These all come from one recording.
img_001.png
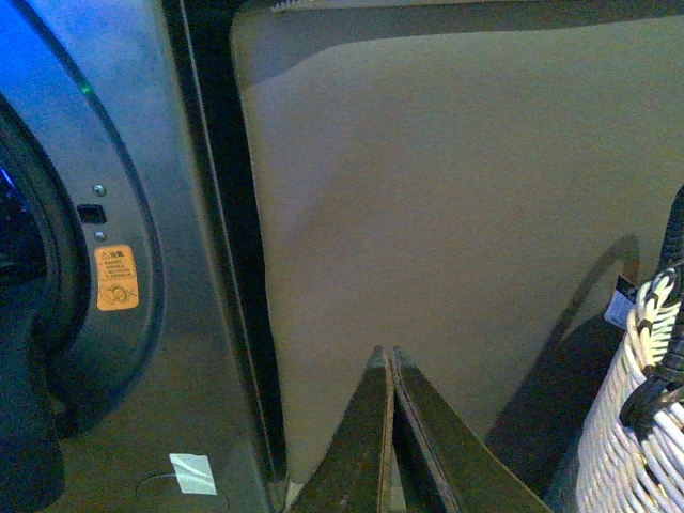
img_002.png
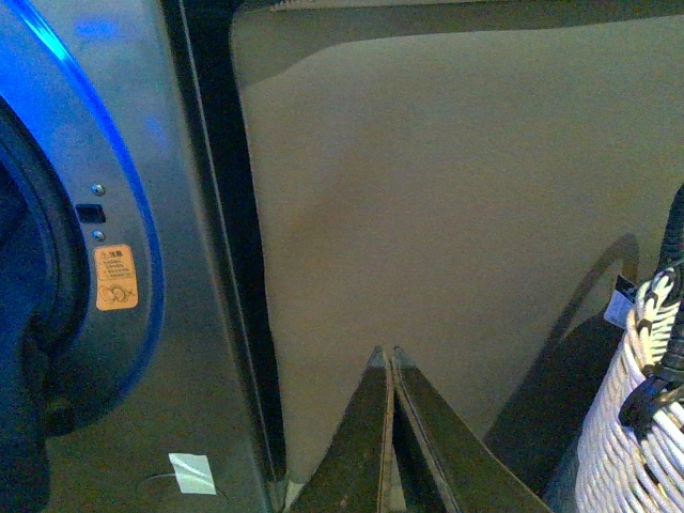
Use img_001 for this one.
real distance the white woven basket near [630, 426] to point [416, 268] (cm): 17.7
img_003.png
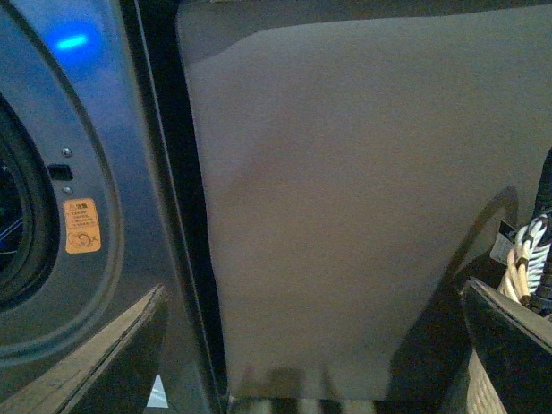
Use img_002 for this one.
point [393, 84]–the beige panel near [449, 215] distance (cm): 10.3
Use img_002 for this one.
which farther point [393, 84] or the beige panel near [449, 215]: beige panel near [449, 215]
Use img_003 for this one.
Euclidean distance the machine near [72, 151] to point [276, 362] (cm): 35.2
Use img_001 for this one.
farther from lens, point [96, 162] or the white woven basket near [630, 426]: point [96, 162]
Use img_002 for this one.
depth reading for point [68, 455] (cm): 46.0
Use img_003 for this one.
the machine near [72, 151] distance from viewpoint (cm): 30.2
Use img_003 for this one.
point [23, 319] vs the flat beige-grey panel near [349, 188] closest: flat beige-grey panel near [349, 188]
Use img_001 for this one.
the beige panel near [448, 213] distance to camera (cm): 31.9
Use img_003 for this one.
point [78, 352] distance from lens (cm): 7.2
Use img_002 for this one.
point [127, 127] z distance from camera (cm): 27.6
